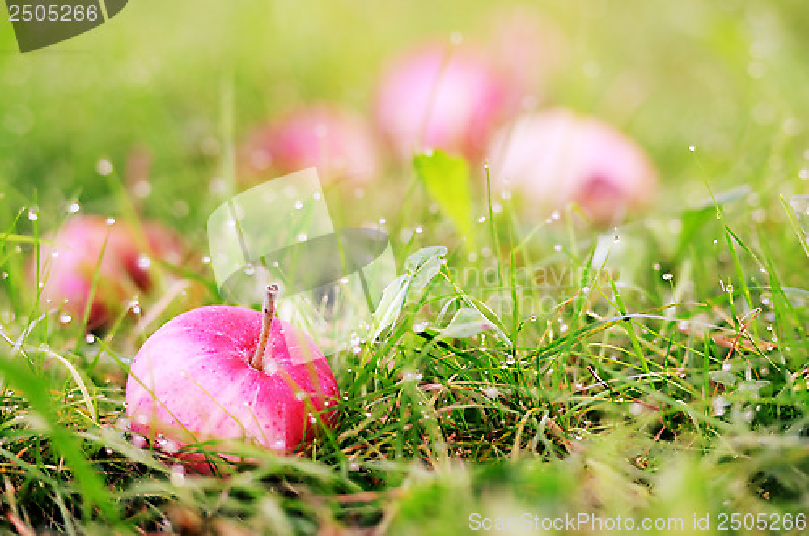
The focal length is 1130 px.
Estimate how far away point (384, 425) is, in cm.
33.6
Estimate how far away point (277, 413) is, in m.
0.326
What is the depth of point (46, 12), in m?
0.474
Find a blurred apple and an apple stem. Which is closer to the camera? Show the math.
Blurred apple: at (573, 165), depth ≈ 52.7 cm
Apple stem: at (266, 327), depth ≈ 32.9 cm
Compare the depths: 32.9 < 52.7
Answer: apple stem
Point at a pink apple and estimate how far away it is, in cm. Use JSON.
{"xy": [230, 379], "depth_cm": 32.7}
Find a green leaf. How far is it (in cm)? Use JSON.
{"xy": [448, 187], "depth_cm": 43.4}
